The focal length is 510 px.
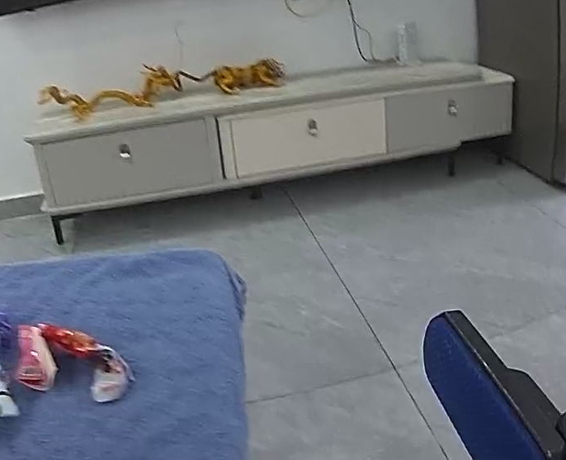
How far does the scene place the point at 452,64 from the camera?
6.554ft

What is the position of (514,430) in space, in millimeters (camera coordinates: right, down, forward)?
(44, 38, 83)

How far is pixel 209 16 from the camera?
68.83 inches

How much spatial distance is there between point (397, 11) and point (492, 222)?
3.090 ft

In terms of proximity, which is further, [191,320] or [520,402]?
[191,320]

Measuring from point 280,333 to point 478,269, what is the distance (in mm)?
600

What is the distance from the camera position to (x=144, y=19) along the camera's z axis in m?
1.693

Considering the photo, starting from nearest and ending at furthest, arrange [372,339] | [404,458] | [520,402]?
1. [520,402]
2. [404,458]
3. [372,339]

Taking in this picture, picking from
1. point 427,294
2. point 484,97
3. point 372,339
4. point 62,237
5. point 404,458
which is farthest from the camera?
point 484,97

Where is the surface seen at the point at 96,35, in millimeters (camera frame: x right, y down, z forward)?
(-674, -710, 1674)

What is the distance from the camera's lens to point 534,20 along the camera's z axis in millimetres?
1634

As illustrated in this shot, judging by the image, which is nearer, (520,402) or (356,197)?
(520,402)

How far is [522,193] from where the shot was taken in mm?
1775

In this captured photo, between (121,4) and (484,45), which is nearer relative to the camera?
(121,4)

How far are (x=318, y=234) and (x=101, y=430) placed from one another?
1.301m

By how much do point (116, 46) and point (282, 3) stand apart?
2.137 ft

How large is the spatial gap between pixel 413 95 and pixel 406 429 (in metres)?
1.236

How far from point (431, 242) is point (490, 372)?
1511mm

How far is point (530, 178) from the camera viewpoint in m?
1.867

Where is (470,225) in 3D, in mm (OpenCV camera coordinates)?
(627, -2, 1614)

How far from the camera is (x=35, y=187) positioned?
1883 mm

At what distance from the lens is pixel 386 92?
175.3 centimetres

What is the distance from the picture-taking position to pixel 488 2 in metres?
1.874
